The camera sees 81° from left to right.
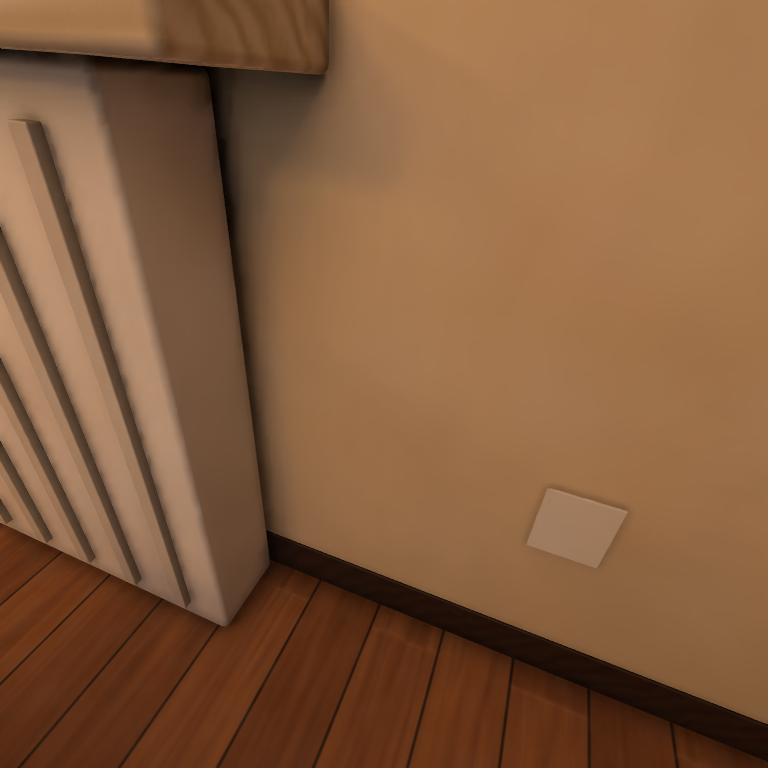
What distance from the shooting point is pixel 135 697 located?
71.9 centimetres

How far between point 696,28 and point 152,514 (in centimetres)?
80.1

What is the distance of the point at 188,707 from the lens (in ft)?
2.337

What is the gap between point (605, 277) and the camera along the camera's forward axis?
43.8cm

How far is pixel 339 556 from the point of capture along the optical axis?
0.848 meters

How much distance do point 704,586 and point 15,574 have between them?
118.7 centimetres

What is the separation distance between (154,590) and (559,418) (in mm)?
795

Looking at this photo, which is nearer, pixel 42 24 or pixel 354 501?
pixel 42 24

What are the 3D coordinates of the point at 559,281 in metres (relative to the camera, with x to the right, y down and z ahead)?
(0.179, -0.105, 0.455)

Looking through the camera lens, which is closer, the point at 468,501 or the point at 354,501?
the point at 468,501

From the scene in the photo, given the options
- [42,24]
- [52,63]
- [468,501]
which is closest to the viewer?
[42,24]

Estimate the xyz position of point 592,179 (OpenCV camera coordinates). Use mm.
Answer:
(188, -184, 401)

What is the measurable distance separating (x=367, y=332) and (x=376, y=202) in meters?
0.158

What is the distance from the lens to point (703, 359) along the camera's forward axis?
0.444m

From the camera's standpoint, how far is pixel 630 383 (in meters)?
0.482

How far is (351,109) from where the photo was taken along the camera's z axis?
1.456ft

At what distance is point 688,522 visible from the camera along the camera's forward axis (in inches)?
21.35

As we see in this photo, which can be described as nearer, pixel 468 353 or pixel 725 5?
pixel 725 5

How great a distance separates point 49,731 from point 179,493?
1.428 feet

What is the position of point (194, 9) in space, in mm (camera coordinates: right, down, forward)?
(-117, -232, 276)

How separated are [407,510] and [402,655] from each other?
297 millimetres

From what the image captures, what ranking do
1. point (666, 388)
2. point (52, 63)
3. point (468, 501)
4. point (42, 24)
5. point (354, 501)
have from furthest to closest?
point (354, 501) > point (468, 501) > point (666, 388) > point (52, 63) > point (42, 24)

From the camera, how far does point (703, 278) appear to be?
1.342ft
